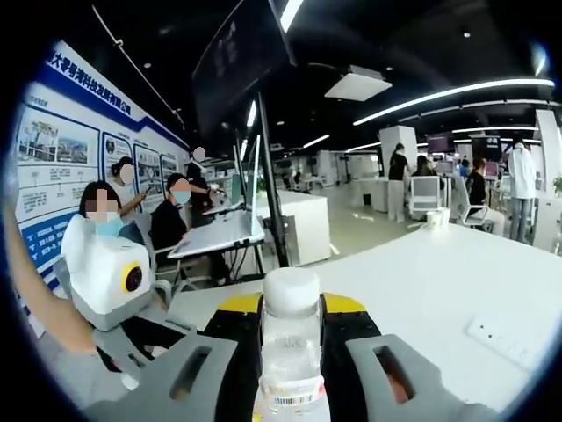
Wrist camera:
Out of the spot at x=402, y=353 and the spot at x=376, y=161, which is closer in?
the spot at x=402, y=353

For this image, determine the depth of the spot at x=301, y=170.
4.89 m

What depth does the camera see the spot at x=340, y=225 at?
3.48 m

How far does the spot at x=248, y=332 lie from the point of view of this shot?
0.07 m

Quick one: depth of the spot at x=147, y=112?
2.08 m

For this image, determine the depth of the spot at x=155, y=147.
2.57 m

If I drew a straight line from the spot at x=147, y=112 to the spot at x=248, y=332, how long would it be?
3.59 m

